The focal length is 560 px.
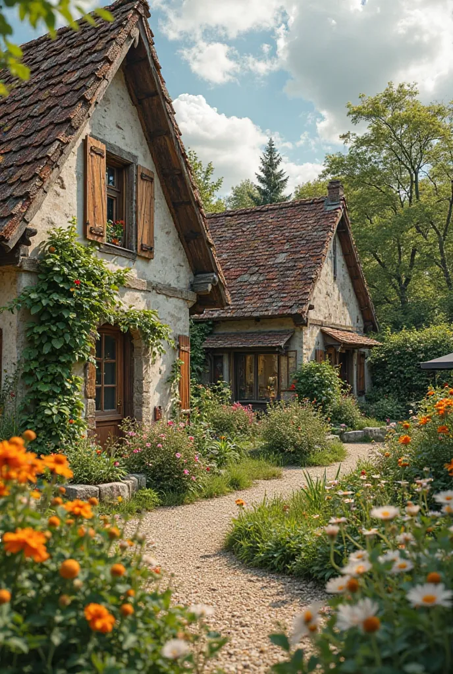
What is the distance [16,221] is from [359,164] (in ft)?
76.9

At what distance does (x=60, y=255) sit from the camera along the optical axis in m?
7.31

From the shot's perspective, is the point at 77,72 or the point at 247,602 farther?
the point at 77,72

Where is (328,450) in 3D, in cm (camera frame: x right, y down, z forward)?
(204, 226, 1109)

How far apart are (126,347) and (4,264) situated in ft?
9.27

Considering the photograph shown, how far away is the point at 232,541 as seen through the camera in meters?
5.56

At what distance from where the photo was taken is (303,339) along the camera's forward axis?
1467 cm

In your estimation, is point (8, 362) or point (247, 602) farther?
point (8, 362)

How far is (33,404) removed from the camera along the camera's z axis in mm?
7176

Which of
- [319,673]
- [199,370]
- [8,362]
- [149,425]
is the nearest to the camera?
[319,673]

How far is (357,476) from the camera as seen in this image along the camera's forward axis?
566cm

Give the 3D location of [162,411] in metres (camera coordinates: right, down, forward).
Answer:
(-1.11, 1.30, 9.75)

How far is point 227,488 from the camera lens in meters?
7.91

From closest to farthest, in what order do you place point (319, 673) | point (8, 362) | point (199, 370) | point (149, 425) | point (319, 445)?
1. point (319, 673)
2. point (8, 362)
3. point (149, 425)
4. point (319, 445)
5. point (199, 370)

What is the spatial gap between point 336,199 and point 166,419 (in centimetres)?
1009

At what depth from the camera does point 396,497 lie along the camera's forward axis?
5426 mm

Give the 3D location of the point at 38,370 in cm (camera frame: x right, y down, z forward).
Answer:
(-236, 43, 700)

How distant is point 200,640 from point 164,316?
7.01 m

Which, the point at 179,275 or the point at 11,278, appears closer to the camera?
the point at 11,278

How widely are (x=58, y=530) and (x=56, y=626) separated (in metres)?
0.40

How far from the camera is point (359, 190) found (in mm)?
27438

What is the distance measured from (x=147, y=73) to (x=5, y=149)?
272cm

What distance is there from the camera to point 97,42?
28.2 ft
